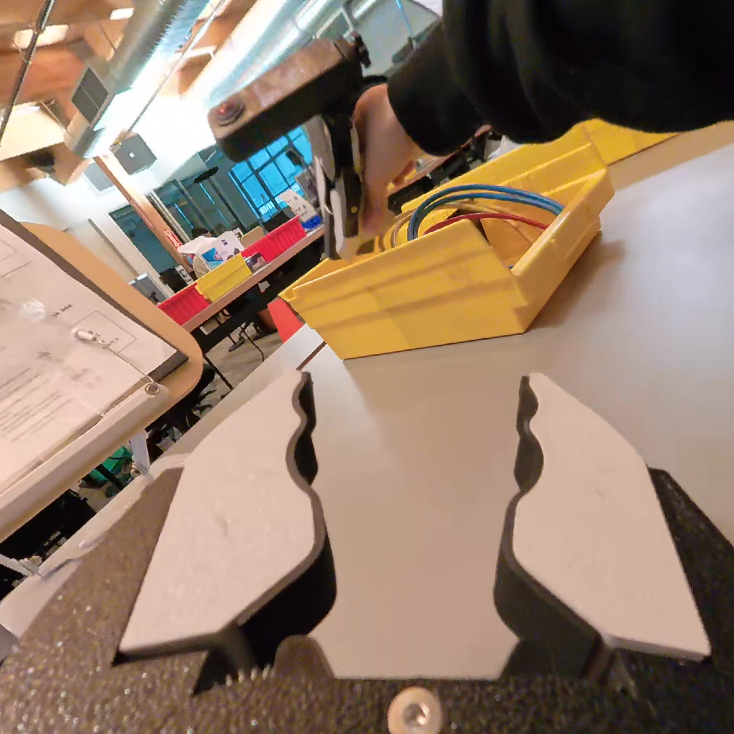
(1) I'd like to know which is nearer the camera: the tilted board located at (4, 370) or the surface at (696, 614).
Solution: The surface at (696, 614).
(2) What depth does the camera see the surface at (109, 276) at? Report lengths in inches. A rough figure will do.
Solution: 20 in.
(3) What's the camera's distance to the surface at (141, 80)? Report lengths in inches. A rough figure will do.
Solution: 197 in.
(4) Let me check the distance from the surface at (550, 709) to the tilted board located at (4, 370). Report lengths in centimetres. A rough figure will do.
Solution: 50 cm.
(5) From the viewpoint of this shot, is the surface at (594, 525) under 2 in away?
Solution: No.
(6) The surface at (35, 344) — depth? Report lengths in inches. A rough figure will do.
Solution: 17 in.
